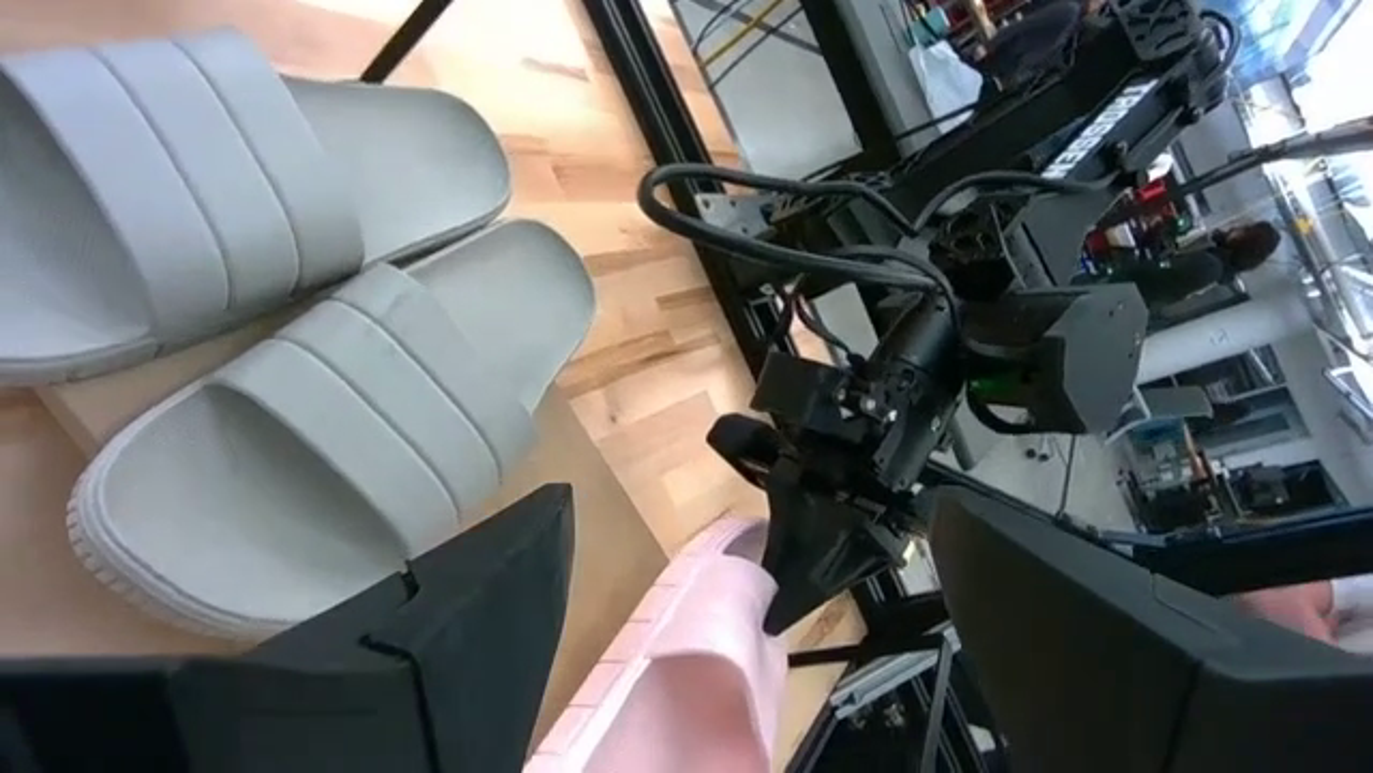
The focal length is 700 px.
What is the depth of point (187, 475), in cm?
21.3
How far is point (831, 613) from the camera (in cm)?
64.0
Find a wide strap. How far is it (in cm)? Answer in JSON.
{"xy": [168, 114], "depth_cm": 22.3}
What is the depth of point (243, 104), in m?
0.239
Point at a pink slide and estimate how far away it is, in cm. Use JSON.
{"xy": [674, 709], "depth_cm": 34.3}
